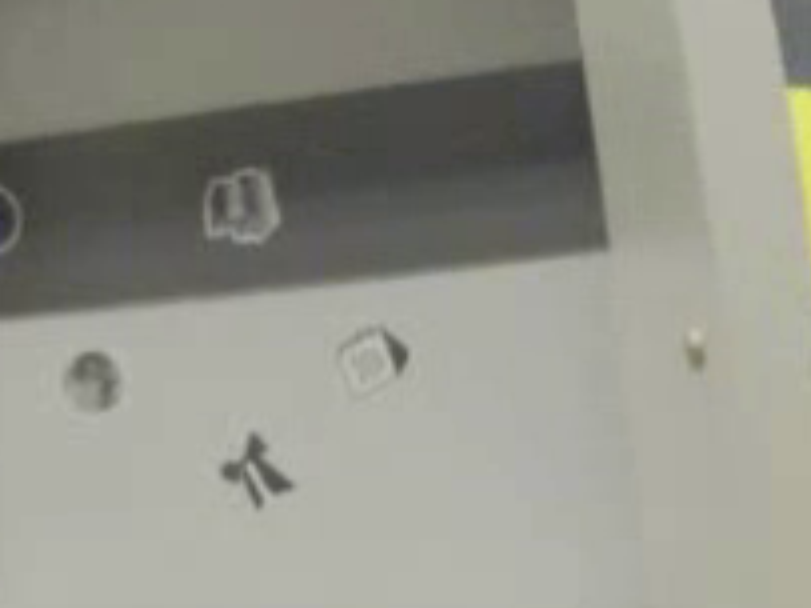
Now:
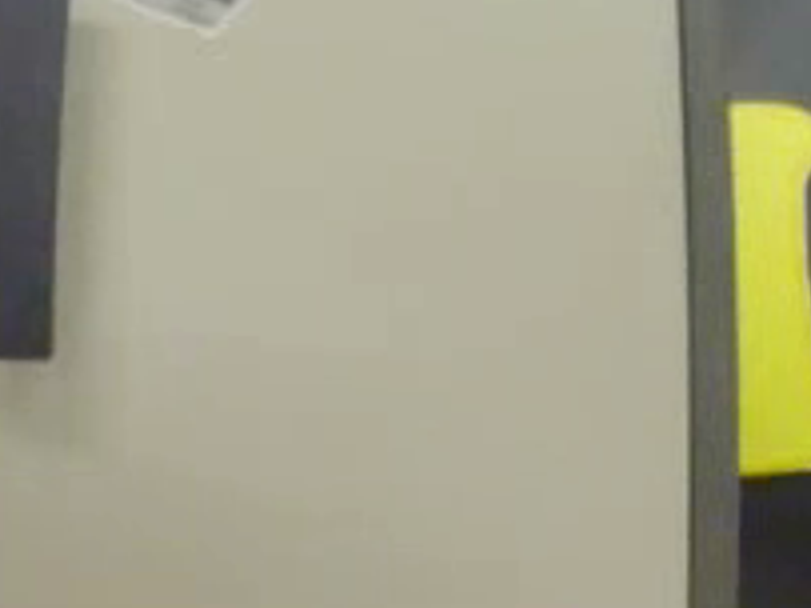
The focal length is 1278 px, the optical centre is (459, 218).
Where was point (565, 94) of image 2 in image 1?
moved
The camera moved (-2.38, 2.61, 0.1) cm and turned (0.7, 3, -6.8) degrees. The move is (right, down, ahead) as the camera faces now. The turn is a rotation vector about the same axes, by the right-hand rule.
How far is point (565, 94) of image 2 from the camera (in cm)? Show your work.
Match in image 1: it moved, so can't triangulate
Estimated depth ≈ 43.1 cm
